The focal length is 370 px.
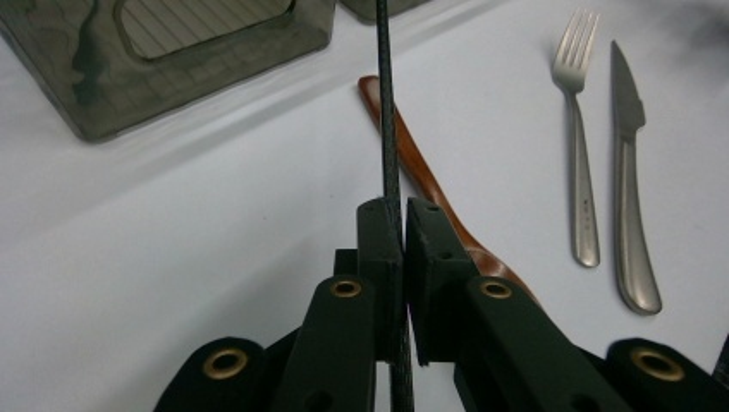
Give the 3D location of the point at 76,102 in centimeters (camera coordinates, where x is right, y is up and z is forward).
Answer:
(-11.9, 4.3, 15.3)

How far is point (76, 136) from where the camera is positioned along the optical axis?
17.5 centimetres

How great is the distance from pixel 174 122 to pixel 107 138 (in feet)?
0.10

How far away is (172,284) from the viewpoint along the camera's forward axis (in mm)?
148

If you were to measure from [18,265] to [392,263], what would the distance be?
0.506ft

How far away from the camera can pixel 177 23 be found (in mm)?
159

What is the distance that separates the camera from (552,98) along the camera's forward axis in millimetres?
248

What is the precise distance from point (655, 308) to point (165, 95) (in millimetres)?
252

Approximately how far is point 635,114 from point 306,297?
0.818 feet

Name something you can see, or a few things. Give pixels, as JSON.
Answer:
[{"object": "thin black rod", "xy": [387, 103]}]

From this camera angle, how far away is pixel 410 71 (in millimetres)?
238

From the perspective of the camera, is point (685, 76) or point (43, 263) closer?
point (43, 263)

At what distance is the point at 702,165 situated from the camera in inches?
9.35

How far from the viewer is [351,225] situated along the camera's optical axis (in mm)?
175

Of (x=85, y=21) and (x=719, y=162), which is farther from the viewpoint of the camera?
(x=719, y=162)

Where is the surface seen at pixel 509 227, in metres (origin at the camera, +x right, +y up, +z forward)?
(0.073, -0.011, 0.188)

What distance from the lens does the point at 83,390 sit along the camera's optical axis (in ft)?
0.41

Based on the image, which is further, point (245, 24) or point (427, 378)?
point (245, 24)
